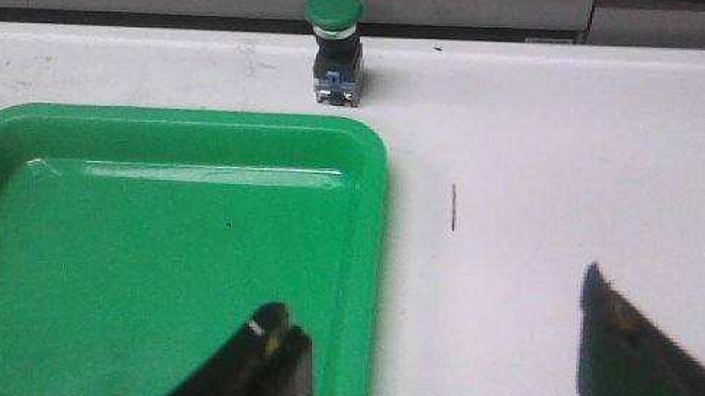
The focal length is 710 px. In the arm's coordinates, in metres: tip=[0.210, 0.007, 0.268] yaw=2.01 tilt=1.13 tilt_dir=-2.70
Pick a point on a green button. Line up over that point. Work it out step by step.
Green button: at (332, 10)
Spot straight below the gripper: below the image
Offset right in the image ≈ -0.066 m
Offset up in the image ≈ 0.335 m
Image right, in the arm's axes = (cos(yaw), sin(yaw)) = (cos(2.01), sin(2.01)) = (-0.425, 0.905)
Image up, in the arm's axes = (-sin(yaw), cos(yaw)) = (-0.905, -0.425)
Move = offset right × image right + offset up × image up = -0.066 × (-0.425, 0.905) + 0.335 × (-0.905, -0.425) = (-0.275, -0.202) m
Goal = tip + move = (0.210, 0.007) + (-0.275, -0.202) = (-0.065, -0.195) m
Length of the move = √((-0.275)² + (-0.202)²) = 0.341 m
Lined up to begin with (within 0.02 m)? 0.341 ≥ 0.02, so no
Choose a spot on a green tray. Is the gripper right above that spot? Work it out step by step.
Green tray: at (132, 229)
Spot straight below the gripper: below the image
Offset right in the image ≈ -0.185 m
Offset up in the image ≈ 0.212 m
Image right, in the arm's axes = (cos(yaw), sin(yaw)) = (cos(2.01), sin(2.01)) = (-0.425, 0.905)
Image up, in the arm's axes = (-sin(yaw), cos(yaw)) = (-0.905, -0.425)
Move = offset right × image right + offset up × image up = -0.185 × (-0.425, 0.905) + 0.212 × (-0.905, -0.425) = (-0.113, -0.258) m
Goal = tip + move = (0.210, 0.007) + (-0.113, -0.258) = (0.097, -0.251) m
Length of the move = √((-0.113)² + (-0.258)²) = 0.282 m
Lined up (within 0.02 m)? 0.282 ≥ 0.02, so no
